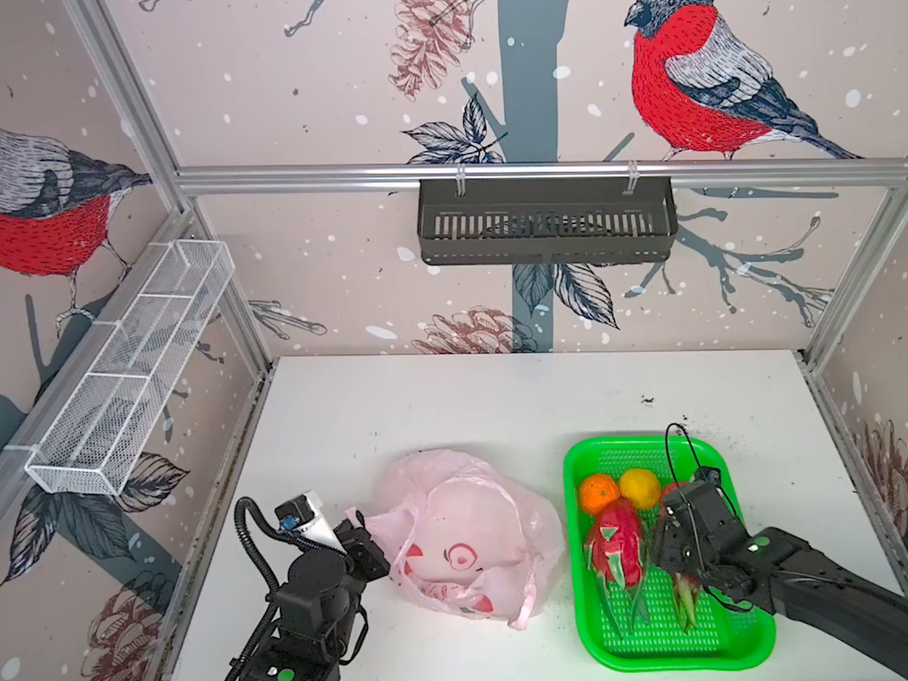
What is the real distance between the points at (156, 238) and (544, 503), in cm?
75.5
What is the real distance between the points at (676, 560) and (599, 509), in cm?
17.6
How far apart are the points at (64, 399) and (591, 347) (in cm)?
93.2
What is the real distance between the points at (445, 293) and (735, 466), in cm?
66.0
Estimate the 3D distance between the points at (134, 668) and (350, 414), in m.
0.532
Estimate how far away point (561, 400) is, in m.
1.178
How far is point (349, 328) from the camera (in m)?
1.241
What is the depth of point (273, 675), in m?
0.573
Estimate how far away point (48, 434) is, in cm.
66.5
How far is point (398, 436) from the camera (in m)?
1.121
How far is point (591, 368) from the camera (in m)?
1.244
